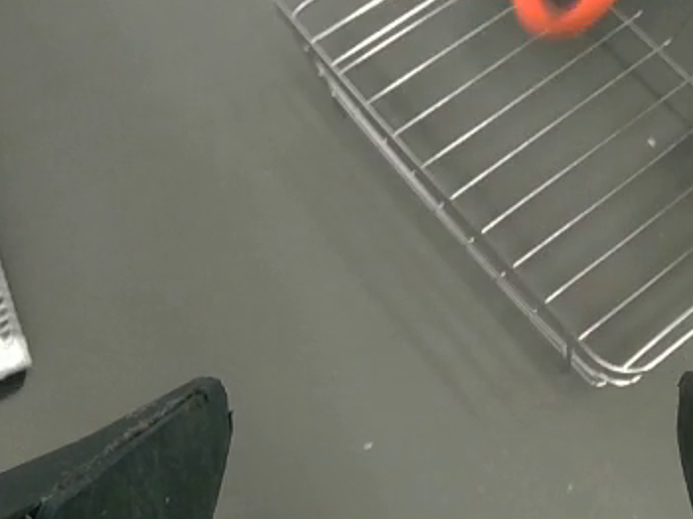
The spot at (224, 204) appears at a camera distance of 0.529 meters.
The spot at (208, 265) appears at a camera distance of 0.513 meters.
In camera coordinates, the table near (299, 470) has a depth of 0.453 meters.
The photo places the spot at (307, 368) at a depth of 0.477 meters.
From the lens, the spot at (22, 186) is about 0.554 meters away.
The spot at (498, 40) has a depth from the camera of 0.554 meters.
The segment joining the table near (299, 470) and the spot at (22, 291) has a length of 0.218 meters.
The camera is separated from the spot at (158, 162) by 0.548 meters.
